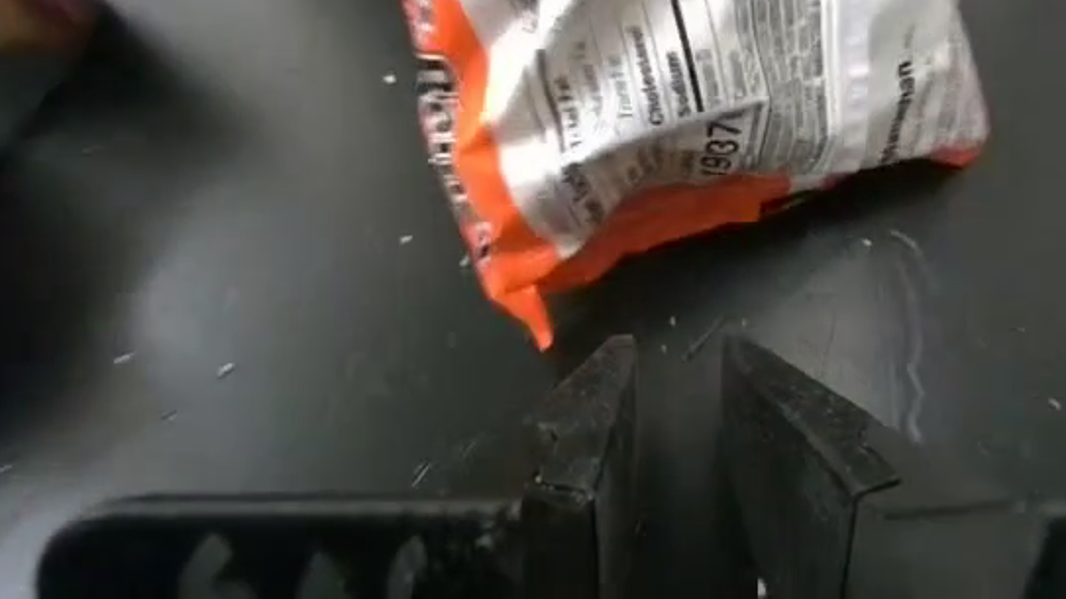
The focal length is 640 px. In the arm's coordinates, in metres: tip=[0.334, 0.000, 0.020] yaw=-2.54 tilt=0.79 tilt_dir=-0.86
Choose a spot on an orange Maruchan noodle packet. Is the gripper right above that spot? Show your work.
Orange Maruchan noodle packet: at (692, 48)
Spot straight below the gripper: (685, 395)
Gap right in the image ≈ 0.004 m
Gap up in the image ≈ 0.041 m
Image right, in the arm's axes = (cos(yaw), sin(yaw)) = (cos(-2.54), sin(-2.54)) = (-0.824, -0.566)
Image up, in the arm's axes = (-sin(yaw), cos(yaw)) = (0.566, -0.824)
Move = gap right × image right + gap up × image up = 0.004 × (-0.824, -0.566) + 0.041 × (0.566, -0.824) = (0.020, -0.036) m
Goal = tip + move = (0.334, 0.000) + (0.020, -0.036) = (0.354, -0.036) m
Distance to move = √(0.020² + (-0.036)²) = 0.041 m
Lined up (within 0.02 m)? 0.041 ≥ 0.02, so no
